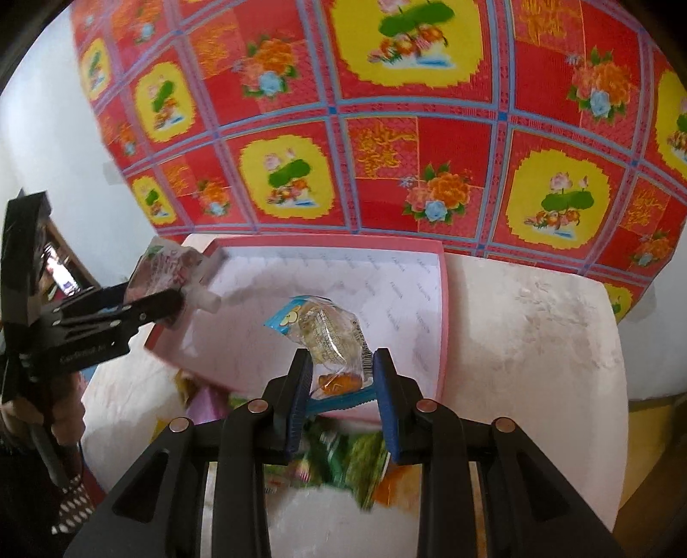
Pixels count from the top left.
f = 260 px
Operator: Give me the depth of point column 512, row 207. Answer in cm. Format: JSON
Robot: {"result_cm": 21.1}
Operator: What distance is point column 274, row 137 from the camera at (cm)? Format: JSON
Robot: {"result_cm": 23.4}
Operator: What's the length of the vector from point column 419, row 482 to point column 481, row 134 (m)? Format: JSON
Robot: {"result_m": 0.258}
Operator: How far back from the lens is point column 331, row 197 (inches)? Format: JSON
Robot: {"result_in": 10.9}
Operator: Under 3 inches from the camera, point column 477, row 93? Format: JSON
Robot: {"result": false}
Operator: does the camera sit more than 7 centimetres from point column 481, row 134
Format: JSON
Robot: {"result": true}
